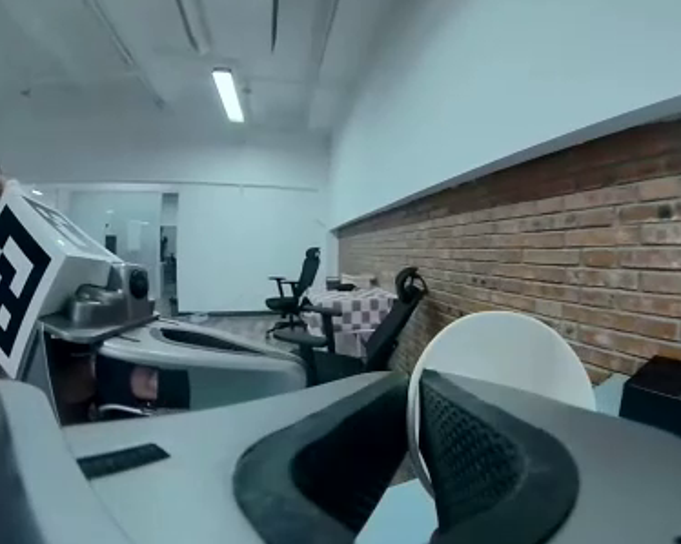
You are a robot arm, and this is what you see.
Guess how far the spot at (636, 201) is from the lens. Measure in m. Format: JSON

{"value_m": 0.415}

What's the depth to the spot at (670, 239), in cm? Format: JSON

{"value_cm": 33.9}

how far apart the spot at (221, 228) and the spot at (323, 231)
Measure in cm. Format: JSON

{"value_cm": 165.0}

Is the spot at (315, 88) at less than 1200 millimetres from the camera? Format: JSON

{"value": false}

